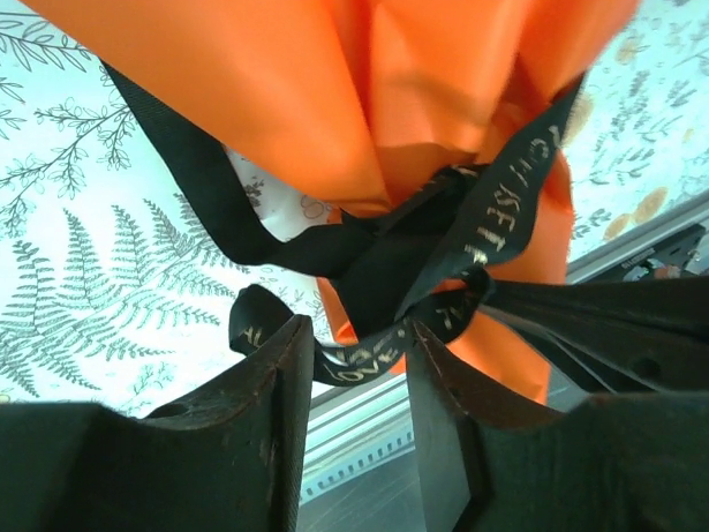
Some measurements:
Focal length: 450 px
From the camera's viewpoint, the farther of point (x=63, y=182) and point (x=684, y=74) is point (x=684, y=74).
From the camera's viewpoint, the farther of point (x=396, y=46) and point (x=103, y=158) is point (x=103, y=158).
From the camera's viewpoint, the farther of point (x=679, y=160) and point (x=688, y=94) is point (x=679, y=160).
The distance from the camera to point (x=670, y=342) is 15.0 centimetres.
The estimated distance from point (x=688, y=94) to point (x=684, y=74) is 2.5 centimetres.
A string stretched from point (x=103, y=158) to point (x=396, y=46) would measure 12.1 centimetres.
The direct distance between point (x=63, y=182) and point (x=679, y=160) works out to 45.3 centimetres.
